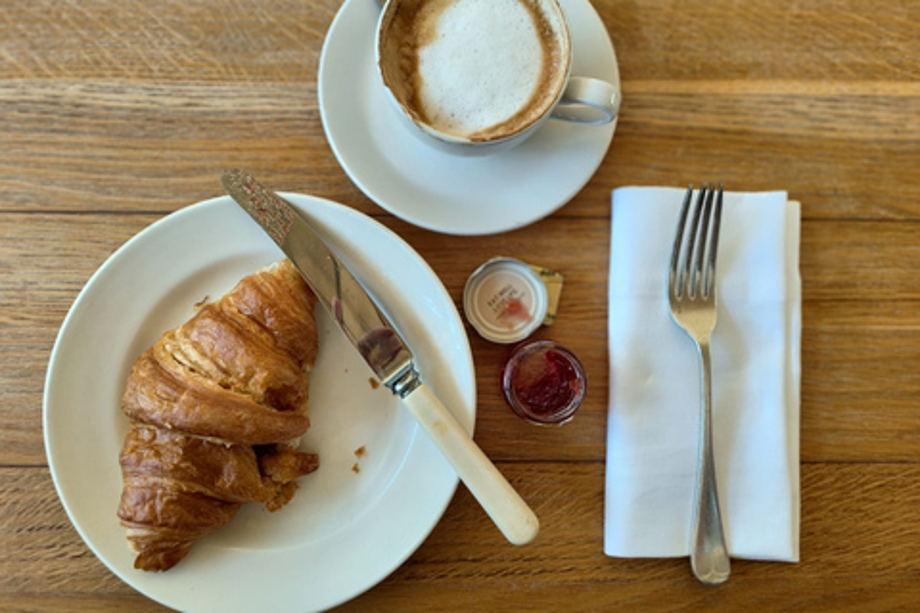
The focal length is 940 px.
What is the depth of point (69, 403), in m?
0.45
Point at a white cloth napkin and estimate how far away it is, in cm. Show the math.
Pixel: (677, 380)
Endpoints: (689, 552), (727, 196)
Size in the image = √((727 − 689)² + (552 − 196)²) = 358 px
Real size ≈ 18.4 cm
Depth = focal length × real size ÷ size in the image = 940 × 18.4 ÷ 358 = 48.3 cm
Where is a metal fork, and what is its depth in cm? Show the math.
Pixel: (698, 326)
Endpoints: (690, 188), (710, 583)
Size in the image = √((710 − 690)² + (583 − 188)²) = 396 px
Real size ≈ 20.0 cm
Depth = focal length × real size ÷ size in the image = 940 × 20.0 ÷ 396 = 47.5 cm
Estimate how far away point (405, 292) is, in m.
0.46
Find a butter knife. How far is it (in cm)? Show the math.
Pixel: (382, 349)
Endpoints: (236, 169), (531, 537)
Size in the image = √((531 − 236)² + (537 − 169)²) = 472 px
Real size ≈ 22.5 cm
Depth = focal length × real size ÷ size in the image = 940 × 22.5 ÷ 472 = 44.8 cm
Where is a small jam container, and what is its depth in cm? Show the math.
Pixel: (545, 382)
Endpoints: (516, 347), (572, 416)
Size in the image = √((572 − 516)² + (416 − 347)²) = 89 px
Real size ≈ 4.5 cm
Depth = focal length × real size ÷ size in the image = 940 × 4.5 ÷ 89 = 47.5 cm
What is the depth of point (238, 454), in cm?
44.2
